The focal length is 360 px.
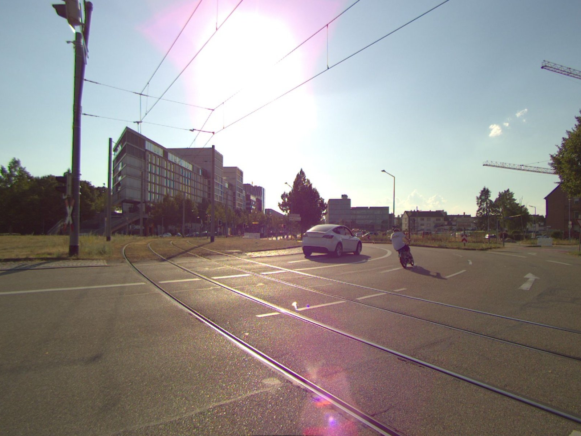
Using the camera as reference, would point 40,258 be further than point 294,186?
No

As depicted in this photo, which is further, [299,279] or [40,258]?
[40,258]

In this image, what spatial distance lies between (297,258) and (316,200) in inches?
2530

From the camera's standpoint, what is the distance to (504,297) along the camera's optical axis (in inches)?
317

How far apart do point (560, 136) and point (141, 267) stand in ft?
99.0

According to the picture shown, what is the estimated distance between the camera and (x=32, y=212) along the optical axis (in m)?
60.7

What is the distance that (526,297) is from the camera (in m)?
7.97

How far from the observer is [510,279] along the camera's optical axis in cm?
1074

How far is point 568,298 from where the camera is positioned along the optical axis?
25.9 feet

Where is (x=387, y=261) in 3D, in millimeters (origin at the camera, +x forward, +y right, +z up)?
(15570, 4222, -1788)

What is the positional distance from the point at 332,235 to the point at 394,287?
877 cm

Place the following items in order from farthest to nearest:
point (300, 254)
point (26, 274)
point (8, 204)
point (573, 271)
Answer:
point (8, 204) > point (300, 254) > point (573, 271) > point (26, 274)

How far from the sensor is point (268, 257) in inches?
619

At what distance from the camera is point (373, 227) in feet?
217

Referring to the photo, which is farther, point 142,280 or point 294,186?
point 294,186

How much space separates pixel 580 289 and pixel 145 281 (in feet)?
36.3

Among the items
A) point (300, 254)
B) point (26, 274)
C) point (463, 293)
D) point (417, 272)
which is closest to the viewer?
point (463, 293)

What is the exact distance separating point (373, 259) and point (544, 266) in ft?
23.3

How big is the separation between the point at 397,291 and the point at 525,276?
19.6 ft

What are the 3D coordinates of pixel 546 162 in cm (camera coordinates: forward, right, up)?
(2882, 2035, 419)

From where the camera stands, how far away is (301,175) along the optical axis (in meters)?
79.8

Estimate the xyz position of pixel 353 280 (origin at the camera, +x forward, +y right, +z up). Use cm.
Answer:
(973, 171, -162)

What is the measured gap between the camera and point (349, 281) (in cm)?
968
